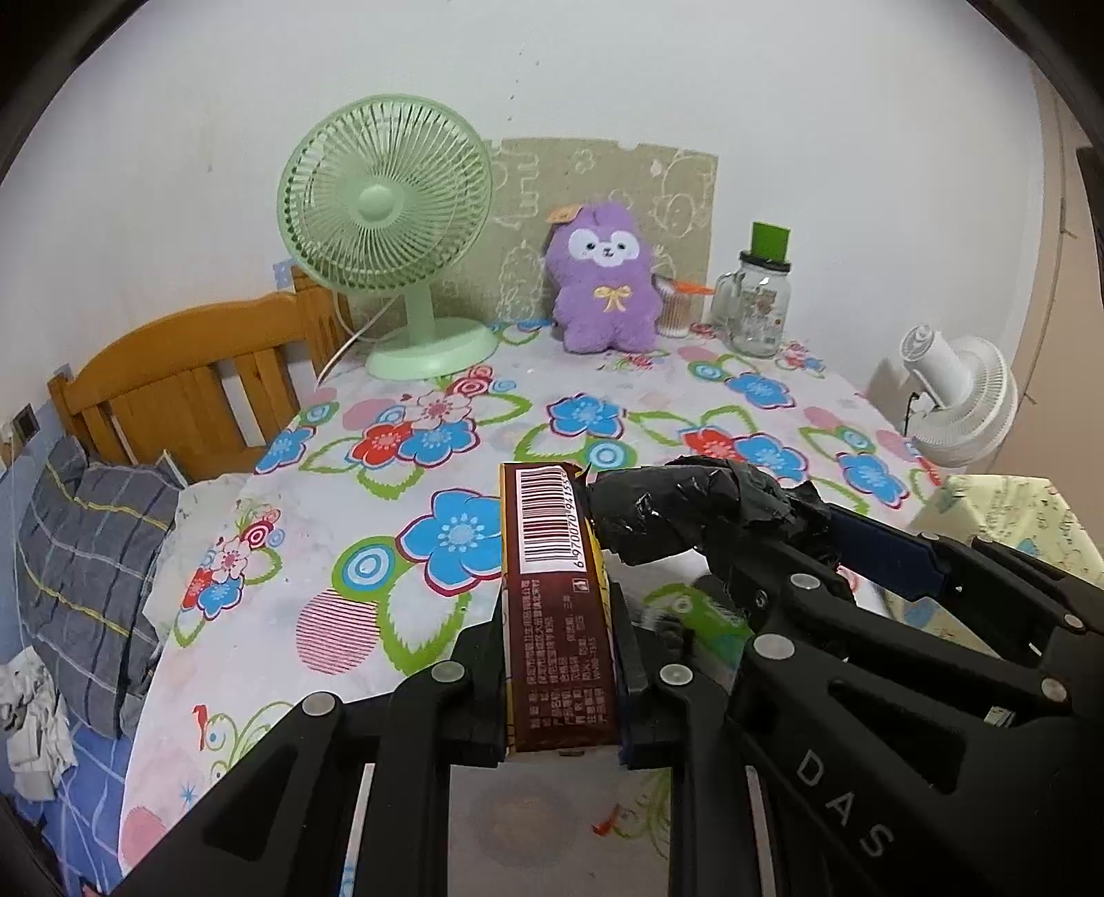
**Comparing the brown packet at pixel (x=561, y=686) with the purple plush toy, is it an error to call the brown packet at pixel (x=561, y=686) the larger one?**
Yes

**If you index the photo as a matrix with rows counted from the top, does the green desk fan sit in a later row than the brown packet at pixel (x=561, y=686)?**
No

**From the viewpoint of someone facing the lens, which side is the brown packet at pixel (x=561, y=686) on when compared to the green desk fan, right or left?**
Left

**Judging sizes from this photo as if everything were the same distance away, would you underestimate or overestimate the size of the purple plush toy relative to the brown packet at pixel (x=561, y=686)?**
Underestimate

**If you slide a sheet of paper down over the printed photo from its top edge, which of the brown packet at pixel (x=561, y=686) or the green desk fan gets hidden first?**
The green desk fan

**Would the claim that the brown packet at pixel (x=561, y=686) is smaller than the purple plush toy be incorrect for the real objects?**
No

